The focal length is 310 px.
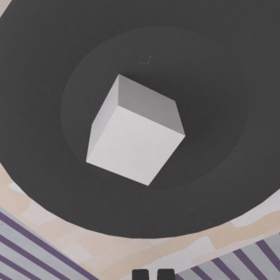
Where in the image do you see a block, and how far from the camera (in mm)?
[135, 131], 172 mm

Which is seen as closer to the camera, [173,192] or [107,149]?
[107,149]

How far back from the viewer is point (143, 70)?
0.20 m

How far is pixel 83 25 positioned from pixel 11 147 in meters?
0.10

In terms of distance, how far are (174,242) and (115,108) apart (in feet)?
0.61

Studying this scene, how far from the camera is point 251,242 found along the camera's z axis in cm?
30.6

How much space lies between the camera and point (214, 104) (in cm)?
21.3

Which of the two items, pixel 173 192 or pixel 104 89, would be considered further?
pixel 173 192

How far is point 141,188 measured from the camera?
10.01 inches

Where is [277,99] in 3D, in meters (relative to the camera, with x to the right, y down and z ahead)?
(0.090, -0.027, 0.207)

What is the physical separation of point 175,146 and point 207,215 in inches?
4.31

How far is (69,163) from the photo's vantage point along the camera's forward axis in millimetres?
234

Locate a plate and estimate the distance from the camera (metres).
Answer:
(178, 55), 0.193 metres

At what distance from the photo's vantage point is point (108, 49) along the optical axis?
7.42 inches

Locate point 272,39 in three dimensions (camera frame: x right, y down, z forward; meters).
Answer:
(0.077, -0.058, 0.183)

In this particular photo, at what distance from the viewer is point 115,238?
11.62 inches

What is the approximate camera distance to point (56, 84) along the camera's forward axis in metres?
0.20

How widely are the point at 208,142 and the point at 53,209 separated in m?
0.13

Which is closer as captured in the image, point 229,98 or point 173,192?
point 229,98
